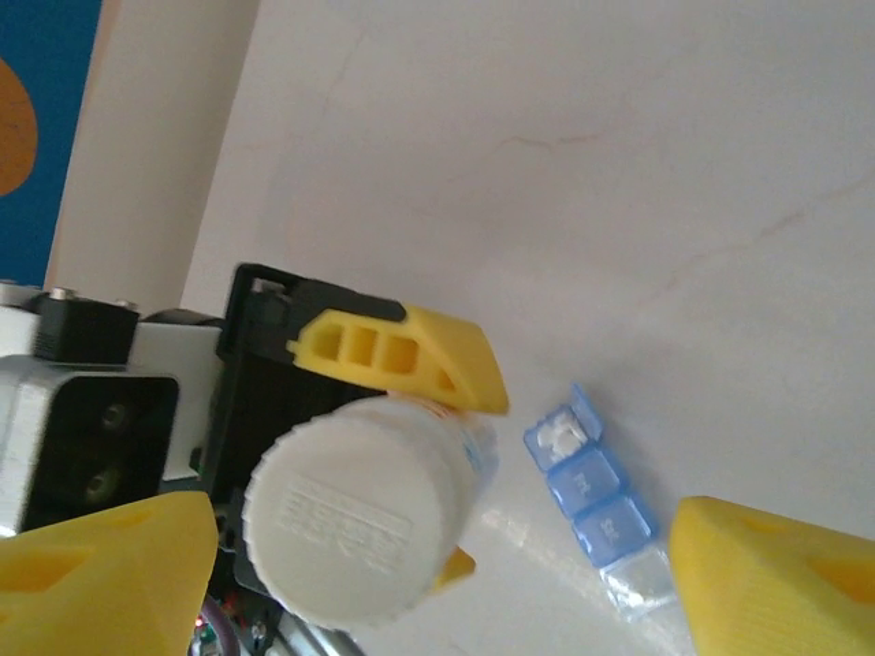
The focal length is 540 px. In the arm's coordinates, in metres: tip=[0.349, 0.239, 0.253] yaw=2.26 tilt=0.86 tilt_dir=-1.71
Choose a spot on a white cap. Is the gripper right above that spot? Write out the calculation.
White cap: at (350, 515)
Going straight down, the gripper lands at: (721, 437)
Error right in the image ≈ -0.020 m
Error up in the image ≈ -0.001 m
Image right, in the arm's axes = (cos(yaw), sin(yaw)) = (cos(2.26), sin(2.26)) = (-0.636, 0.772)
Image up, in the arm's axes = (-sin(yaw), cos(yaw)) = (-0.772, -0.636)
Move = error right × image right + error up × image up = -0.020 × (-0.636, 0.772) + (-0.001) × (-0.772, -0.636) = (0.013, -0.015) m
New position = tip + move = (0.349, 0.239) + (0.013, -0.015) = (0.362, 0.224) m
Length of the move = √(0.013² + (-0.015)²) = 0.01985 m
Lined up (within 0.02 m)? 0.01985 < 0.02, so yes
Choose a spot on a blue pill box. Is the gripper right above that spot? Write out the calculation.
Blue pill box: at (618, 526)
Going straight down, the gripper lands at: (721, 437)
Error right in the image ≈ -0.049 m
Error up in the image ≈ -0.049 m
Image right, in the arm's axes = (cos(yaw), sin(yaw)) = (cos(2.26), sin(2.26)) = (-0.636, 0.772)
Image up, in the arm's axes = (-sin(yaw), cos(yaw)) = (-0.772, -0.636)
Move = error right × image right + error up × image up = -0.049 × (-0.636, 0.772) + (-0.049) × (-0.772, -0.636) = (0.069, -0.007) m
New position = tip + move = (0.349, 0.239) + (0.069, -0.007) = (0.418, 0.232) m
Length of the move = √(0.069² + (-0.007)²) = 0.069 m
Lined up (within 0.02 m)? 0.069 ≥ 0.02, so no
